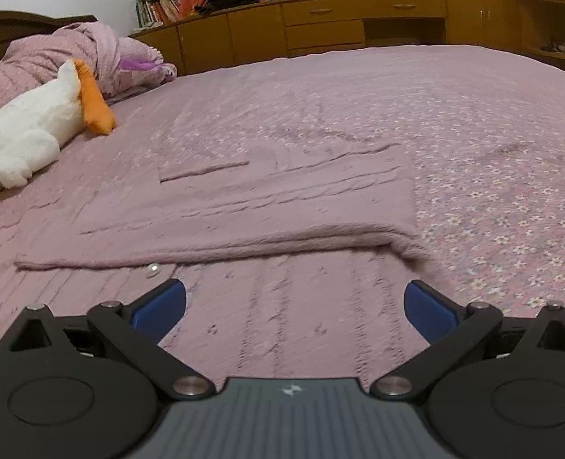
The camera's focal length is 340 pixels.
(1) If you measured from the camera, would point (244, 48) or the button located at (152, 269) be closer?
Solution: button located at (152, 269)
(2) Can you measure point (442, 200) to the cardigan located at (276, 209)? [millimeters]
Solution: 151
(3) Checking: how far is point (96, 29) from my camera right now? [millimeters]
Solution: 1055
